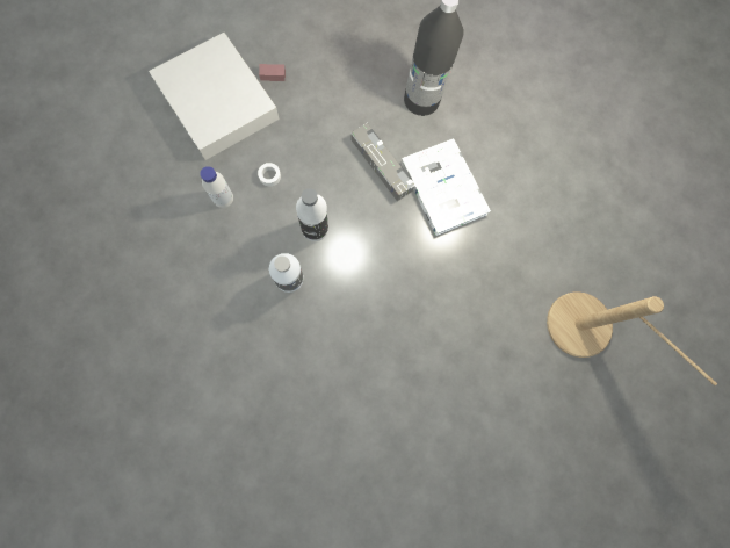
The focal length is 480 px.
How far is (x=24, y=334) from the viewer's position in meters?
0.996

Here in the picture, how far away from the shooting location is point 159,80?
1.087m

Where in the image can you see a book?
(445, 187)

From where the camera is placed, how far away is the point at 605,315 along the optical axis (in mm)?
925

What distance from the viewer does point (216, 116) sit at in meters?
1.073

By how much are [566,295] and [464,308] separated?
0.743 ft

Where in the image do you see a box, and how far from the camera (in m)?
[215,95], 1.085 m

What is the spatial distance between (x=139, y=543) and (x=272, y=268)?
58.3cm

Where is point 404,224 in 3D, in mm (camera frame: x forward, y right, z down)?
(1091, 89, -112)

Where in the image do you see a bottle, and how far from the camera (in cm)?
(286, 272), 93.4 cm

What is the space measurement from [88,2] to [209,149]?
20.60 inches

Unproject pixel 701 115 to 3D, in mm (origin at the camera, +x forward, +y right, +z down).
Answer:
(1193, 833, -392)

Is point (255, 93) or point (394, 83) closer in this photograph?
point (255, 93)

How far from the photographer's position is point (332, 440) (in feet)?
3.210

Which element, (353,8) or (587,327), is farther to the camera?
(353,8)

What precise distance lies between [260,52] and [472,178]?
1.970ft

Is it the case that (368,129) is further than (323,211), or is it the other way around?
(368,129)

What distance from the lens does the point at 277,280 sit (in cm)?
94.9

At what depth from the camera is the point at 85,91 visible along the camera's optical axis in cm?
112.8

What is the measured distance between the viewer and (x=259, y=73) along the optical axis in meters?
1.136
